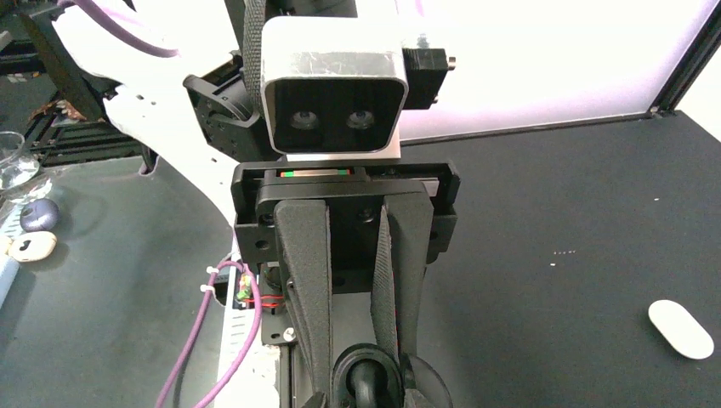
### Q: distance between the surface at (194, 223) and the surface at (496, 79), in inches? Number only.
22.9

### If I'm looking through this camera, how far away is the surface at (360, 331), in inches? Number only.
17.6

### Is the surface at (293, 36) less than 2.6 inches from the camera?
No

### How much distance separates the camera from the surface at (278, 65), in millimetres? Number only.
103

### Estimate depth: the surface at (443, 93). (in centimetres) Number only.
68.7

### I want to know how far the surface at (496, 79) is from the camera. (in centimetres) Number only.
67.6

